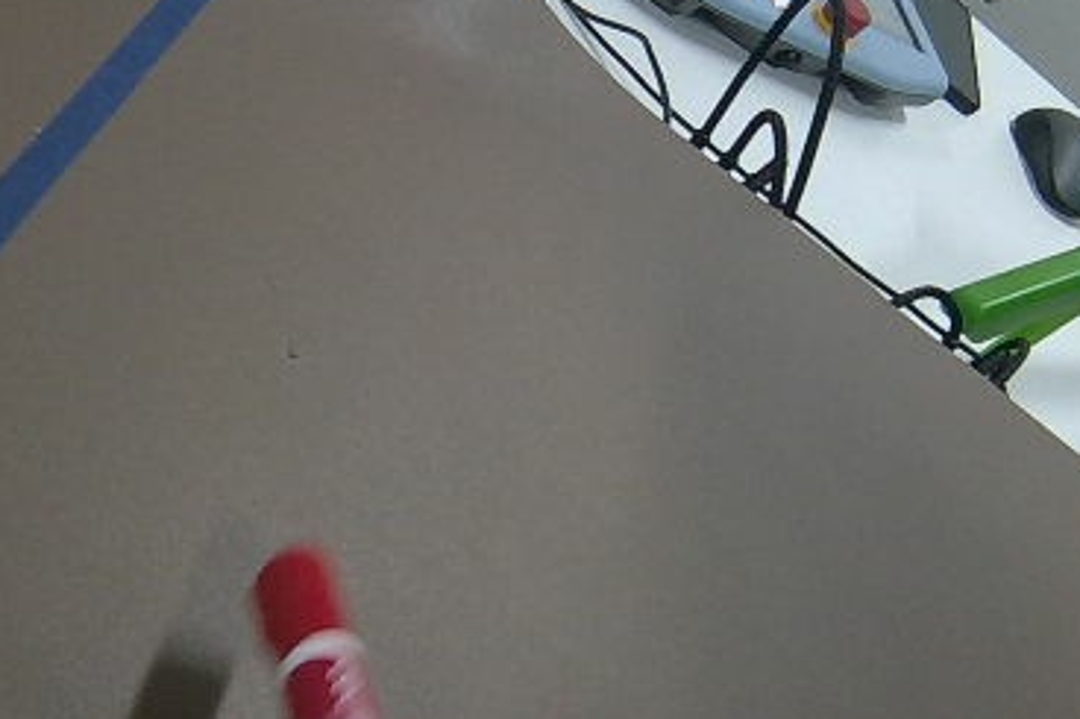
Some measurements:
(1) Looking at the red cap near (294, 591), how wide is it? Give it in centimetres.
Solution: Approximately 1.5 centimetres.
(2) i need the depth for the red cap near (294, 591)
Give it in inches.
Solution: It's 9.9 inches away.
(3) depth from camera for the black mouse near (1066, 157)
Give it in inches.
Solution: 40.0 inches or so.
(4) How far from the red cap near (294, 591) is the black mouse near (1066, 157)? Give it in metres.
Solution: Around 0.941 metres.
